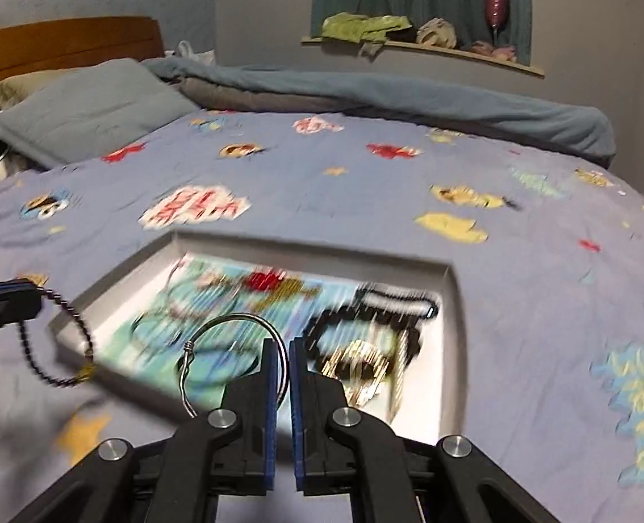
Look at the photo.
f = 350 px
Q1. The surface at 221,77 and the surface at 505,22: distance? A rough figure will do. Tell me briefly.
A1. Straight-line distance, the surface at 221,77 to the surface at 505,22: 223 centimeters.

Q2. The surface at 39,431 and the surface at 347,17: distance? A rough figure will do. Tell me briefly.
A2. Straight-line distance, the surface at 39,431 to the surface at 347,17: 255 centimeters.

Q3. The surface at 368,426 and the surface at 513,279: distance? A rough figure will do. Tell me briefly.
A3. Straight-line distance, the surface at 368,426 to the surface at 513,279: 32 centimeters.

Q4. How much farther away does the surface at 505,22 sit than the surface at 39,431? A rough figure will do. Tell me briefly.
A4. The front-to-back separation from the surface at 39,431 back to the surface at 505,22 is 175 centimeters.

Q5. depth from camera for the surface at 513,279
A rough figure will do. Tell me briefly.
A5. Measured from the camera, the surface at 513,279 is 33 centimeters away.

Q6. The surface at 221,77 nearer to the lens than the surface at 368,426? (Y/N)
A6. N

